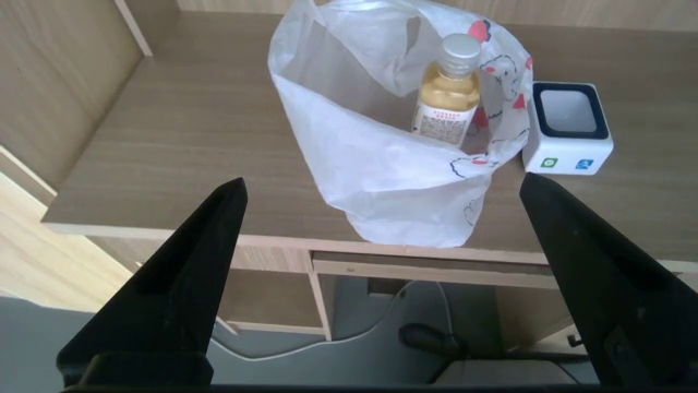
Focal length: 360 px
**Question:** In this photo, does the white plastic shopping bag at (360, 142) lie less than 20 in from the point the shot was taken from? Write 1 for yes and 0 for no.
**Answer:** 1

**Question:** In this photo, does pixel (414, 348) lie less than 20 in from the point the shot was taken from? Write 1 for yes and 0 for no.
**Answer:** 0

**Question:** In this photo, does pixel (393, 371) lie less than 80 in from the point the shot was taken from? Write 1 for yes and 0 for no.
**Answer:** 1

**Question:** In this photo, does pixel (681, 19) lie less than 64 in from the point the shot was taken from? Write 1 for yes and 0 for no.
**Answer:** 1

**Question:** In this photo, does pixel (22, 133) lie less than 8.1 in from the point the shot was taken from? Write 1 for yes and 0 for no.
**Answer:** 0

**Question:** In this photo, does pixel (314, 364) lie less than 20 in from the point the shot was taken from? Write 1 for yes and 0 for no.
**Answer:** 0

